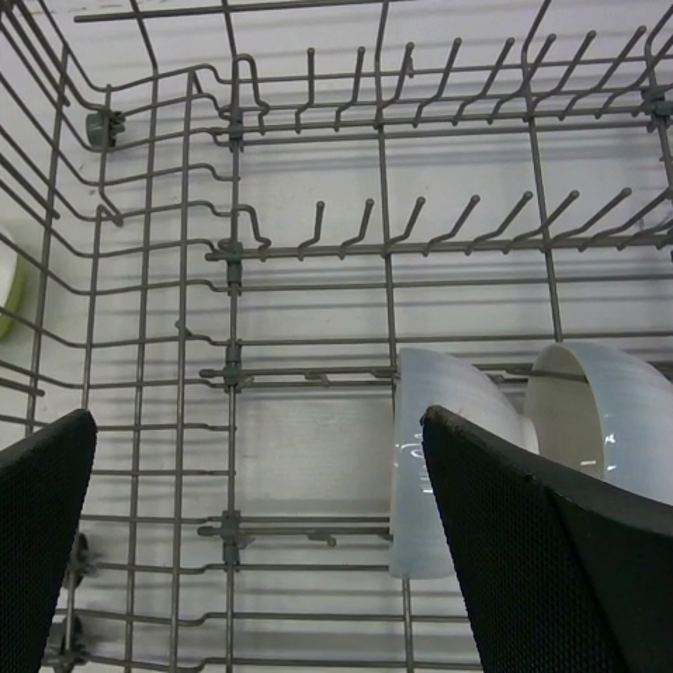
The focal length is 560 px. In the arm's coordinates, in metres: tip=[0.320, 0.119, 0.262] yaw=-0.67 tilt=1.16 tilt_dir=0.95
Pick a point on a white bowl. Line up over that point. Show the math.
White bowl: at (623, 427)
Spot straight below the gripper: (302, 468)
Gap right in the picture ≈ 0.143 m
Gap up in the picture ≈ 0.006 m
Picture right, in the arm's axes = (cos(yaw), sin(yaw)) = (cos(-0.67), sin(-0.67)) = (0.784, -0.621)
Picture up, in the arm's axes = (-sin(yaw), cos(yaw)) = (0.621, 0.784)
Move = gap right × picture right + gap up × picture up = 0.143 × (0.784, -0.621) + 0.006 × (0.621, 0.784) = (0.116, -0.084) m
Goal = tip + move = (0.320, 0.119) + (0.116, -0.084) = (0.436, 0.035) m
Distance to move = √(0.116² + (-0.084)²) = 0.143 m
Lined up already (within 0.02 m)? 0.143 ≥ 0.02, so no
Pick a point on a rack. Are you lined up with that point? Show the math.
Rack: at (158, 231)
Spot straight below the gripper: (302, 468)
Gap right in the picture ≈ -0.107 m
Gap up in the picture ≈ 0.180 m
Picture right, in the arm's axes = (cos(yaw), sin(yaw)) = (cos(-0.67), sin(-0.67)) = (0.784, -0.621)
Picture up, in the arm's axes = (-sin(yaw), cos(yaw)) = (0.621, 0.784)
Move = gap right × picture right + gap up × picture up = -0.107 × (0.784, -0.621) + 0.180 × (0.621, 0.784) = (0.028, 0.208) m
Goal = tip + move = (0.320, 0.119) + (0.028, 0.208) = (0.348, 0.327) m
Distance to move = √(0.028² + 0.208²) = 0.210 m
Lined up (within 0.02 m)? 0.210 ≥ 0.02, so no
